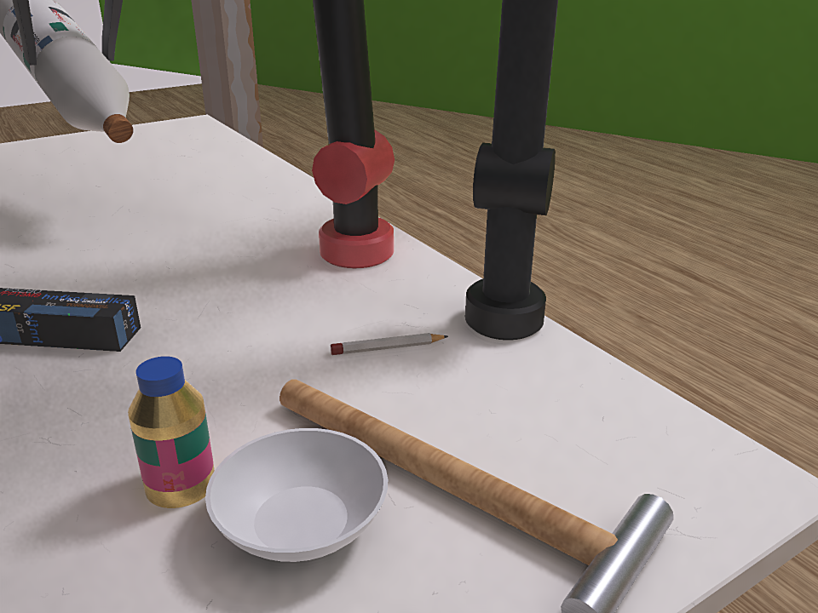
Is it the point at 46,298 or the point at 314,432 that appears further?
the point at 46,298

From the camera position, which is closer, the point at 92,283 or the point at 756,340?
the point at 92,283

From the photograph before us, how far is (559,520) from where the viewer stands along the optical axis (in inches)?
19.11

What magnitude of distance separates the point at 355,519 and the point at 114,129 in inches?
23.59

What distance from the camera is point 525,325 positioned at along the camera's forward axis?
2.376ft

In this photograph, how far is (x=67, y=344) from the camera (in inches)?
28.09

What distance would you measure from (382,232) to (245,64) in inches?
85.54

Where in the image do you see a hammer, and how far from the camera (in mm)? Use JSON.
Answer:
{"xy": [508, 502], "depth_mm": 503}

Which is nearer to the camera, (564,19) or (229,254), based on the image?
(229,254)

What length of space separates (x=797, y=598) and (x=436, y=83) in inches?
137.29

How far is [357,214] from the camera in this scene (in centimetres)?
86.0

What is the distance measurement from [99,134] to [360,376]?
949 mm

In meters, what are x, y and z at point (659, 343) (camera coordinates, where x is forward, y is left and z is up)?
(2.031, -0.681, -0.101)

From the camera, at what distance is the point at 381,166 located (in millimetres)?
846

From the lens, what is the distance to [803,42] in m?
3.280

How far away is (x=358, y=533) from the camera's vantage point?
46.7 centimetres

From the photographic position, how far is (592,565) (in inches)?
17.90

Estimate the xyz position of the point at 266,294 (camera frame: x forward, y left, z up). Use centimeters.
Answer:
(81.7, 15.6, 1.4)

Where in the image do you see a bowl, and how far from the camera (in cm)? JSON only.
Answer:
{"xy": [296, 493], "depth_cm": 53.6}
